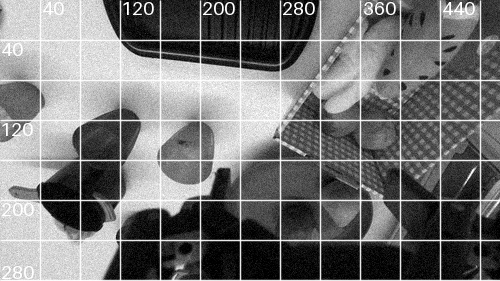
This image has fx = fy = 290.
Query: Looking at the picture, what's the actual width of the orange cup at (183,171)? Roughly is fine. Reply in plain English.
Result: Close to 9 cm.
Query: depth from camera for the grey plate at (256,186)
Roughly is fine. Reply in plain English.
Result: The grey plate at (256,186) sits about 50 cm away.
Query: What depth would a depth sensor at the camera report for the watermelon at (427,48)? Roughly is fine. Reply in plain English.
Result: It's roughly 25 cm from the lens.
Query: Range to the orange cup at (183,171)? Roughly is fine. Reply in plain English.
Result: Estimated at 43 cm.
